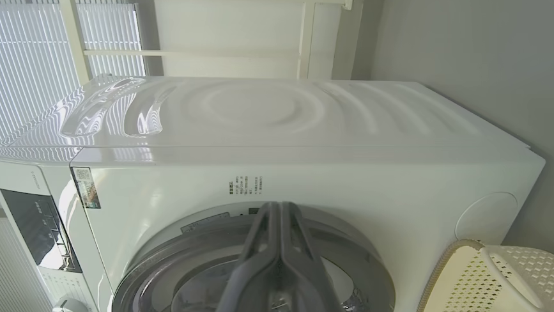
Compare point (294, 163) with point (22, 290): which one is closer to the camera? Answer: It's point (294, 163).
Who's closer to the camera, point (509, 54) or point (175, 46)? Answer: It's point (509, 54).
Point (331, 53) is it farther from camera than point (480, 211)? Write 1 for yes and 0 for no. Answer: 1
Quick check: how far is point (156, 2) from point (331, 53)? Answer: Estimated: 0.72 m.
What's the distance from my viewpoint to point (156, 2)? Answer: Looks like 1.23 m.
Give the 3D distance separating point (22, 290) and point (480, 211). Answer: It's about 2.54 m.
